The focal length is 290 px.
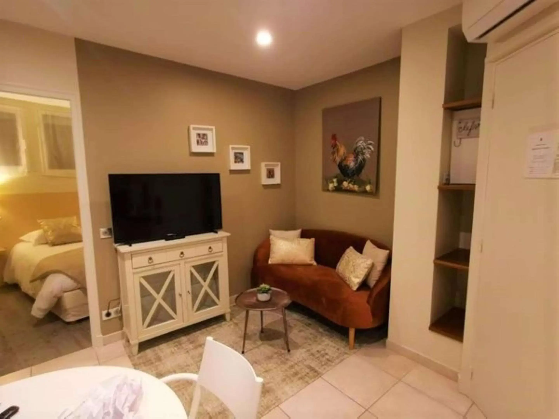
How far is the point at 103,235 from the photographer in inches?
100

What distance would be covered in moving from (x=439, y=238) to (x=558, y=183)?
93 centimetres

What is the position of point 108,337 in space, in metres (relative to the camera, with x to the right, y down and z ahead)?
(-1.54, 1.15, 2.65)

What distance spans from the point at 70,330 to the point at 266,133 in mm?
2922

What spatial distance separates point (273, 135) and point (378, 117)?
128 cm

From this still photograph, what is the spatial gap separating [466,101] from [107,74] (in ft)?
9.04

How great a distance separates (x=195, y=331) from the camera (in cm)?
288

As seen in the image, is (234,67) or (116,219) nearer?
(116,219)

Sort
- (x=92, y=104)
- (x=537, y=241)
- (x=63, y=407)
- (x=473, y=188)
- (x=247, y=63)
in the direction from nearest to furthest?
(x=63, y=407), (x=537, y=241), (x=473, y=188), (x=92, y=104), (x=247, y=63)

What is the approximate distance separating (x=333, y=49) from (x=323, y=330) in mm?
2594

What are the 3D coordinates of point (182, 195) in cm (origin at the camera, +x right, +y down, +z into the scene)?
(-92, -13, 278)

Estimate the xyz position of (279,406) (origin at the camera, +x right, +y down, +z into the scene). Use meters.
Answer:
(0.00, 1.29, 1.93)

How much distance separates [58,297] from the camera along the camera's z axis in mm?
2912

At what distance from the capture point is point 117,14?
77.5 inches

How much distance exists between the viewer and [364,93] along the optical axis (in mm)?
3062

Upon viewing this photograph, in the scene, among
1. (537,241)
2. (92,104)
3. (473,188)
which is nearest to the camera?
(537,241)

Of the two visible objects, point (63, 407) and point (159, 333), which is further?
point (159, 333)

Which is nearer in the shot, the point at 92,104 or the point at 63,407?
the point at 63,407

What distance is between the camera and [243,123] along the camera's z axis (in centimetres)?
336

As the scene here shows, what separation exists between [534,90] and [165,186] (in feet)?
8.64

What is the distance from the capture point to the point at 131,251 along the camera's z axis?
240 cm

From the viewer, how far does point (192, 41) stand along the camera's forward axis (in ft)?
7.78

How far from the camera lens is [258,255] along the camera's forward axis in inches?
136
